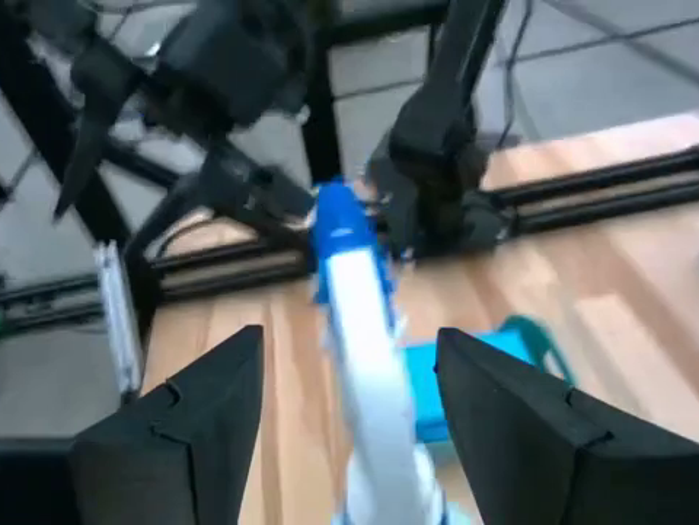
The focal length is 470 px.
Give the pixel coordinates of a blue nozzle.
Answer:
[341, 232]

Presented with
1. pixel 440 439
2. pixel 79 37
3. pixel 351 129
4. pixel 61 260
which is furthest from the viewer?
pixel 351 129

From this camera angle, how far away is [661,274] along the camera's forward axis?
51.3cm

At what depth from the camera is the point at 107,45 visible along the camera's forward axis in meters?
0.22

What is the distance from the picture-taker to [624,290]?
50.3 centimetres

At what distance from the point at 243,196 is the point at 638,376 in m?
0.38

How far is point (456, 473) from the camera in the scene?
1.270 ft

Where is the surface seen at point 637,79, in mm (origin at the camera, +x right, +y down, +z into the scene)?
(1510, -965, 2635)

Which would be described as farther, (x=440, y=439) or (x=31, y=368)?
(x=31, y=368)

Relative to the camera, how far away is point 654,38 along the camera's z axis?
2.94m

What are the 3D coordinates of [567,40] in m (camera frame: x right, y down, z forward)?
(1.355, -1.391, 3.090)

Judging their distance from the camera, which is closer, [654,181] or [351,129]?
[654,181]

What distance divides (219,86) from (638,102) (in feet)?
9.16

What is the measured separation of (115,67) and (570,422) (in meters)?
0.24

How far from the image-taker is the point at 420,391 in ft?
1.20

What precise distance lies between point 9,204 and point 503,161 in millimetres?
2780

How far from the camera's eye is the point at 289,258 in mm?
575

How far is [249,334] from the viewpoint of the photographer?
3.85 inches
